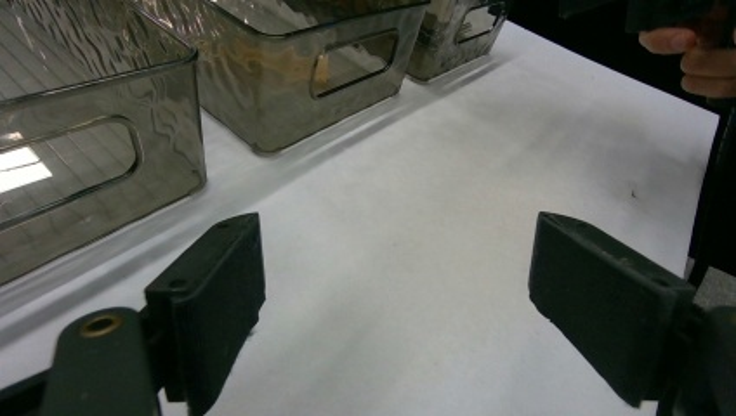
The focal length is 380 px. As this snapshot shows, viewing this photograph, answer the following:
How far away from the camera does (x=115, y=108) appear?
0.14 m

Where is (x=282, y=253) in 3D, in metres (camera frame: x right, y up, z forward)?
(-0.043, -0.023, 0.190)

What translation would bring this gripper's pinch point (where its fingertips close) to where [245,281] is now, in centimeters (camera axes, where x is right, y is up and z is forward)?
(-3.7, -0.9, -3.0)

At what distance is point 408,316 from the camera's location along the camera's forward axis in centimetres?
18.2

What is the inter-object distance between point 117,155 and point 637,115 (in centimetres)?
48.8

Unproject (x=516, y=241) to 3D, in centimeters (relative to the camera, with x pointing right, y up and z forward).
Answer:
(9.2, -2.1, 23.3)

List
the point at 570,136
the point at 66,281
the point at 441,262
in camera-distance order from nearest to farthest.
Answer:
the point at 66,281, the point at 441,262, the point at 570,136

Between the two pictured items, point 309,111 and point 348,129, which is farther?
point 348,129

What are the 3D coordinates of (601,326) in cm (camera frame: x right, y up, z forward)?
(4.8, -2.4, 7.6)

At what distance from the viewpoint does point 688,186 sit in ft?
1.08

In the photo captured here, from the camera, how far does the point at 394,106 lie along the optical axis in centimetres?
30.9

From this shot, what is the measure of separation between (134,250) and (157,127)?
0.195ft

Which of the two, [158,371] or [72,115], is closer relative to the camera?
[158,371]

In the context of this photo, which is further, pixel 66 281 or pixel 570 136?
pixel 570 136

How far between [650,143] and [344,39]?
0.33 m

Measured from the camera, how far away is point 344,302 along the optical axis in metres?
0.18

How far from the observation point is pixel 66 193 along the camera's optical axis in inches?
7.09

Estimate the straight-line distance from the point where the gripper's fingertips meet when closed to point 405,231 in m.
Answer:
0.11

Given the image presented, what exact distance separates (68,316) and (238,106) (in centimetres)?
13.3

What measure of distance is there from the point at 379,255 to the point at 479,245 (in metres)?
0.06

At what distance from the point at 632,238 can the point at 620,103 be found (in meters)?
0.24

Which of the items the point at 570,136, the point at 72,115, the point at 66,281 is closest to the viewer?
the point at 72,115

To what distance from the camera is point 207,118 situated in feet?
0.81

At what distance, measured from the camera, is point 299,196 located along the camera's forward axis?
219mm

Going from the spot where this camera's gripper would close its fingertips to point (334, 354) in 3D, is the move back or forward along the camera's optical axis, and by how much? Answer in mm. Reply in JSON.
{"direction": "forward", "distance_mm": 48}

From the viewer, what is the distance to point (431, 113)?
315 mm

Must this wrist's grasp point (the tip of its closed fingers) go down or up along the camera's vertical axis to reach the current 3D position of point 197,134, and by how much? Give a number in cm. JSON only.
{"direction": "up", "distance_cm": 4.3}
